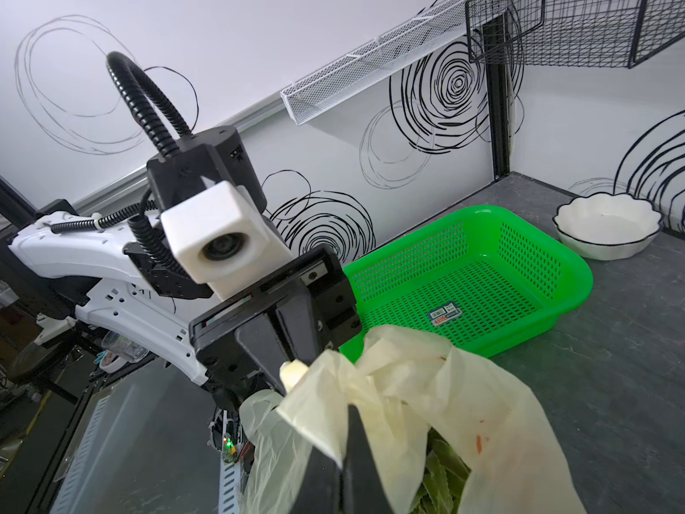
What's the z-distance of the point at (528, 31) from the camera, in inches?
20.4
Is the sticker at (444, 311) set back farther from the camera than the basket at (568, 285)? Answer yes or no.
yes
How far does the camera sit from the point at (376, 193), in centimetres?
75.5
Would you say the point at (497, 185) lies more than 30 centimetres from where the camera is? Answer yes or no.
yes
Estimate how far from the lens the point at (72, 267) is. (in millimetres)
310
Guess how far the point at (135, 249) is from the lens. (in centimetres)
25.1
